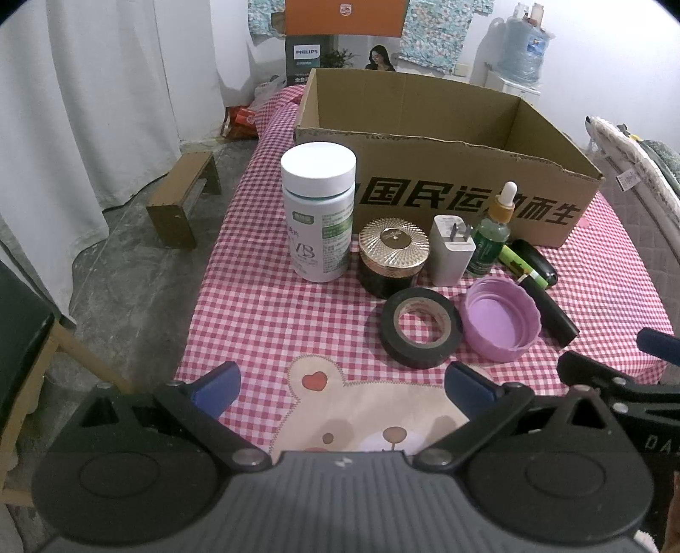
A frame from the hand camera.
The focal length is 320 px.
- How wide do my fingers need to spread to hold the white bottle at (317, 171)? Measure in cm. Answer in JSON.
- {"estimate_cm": 4.8}
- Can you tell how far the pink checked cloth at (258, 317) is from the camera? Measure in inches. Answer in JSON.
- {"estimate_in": 9.8}
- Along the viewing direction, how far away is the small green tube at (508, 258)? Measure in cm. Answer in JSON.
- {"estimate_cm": 28.5}
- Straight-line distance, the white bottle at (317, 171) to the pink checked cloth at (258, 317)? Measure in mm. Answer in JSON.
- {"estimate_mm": 125}
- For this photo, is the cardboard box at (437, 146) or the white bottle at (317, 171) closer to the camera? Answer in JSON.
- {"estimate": "white bottle"}
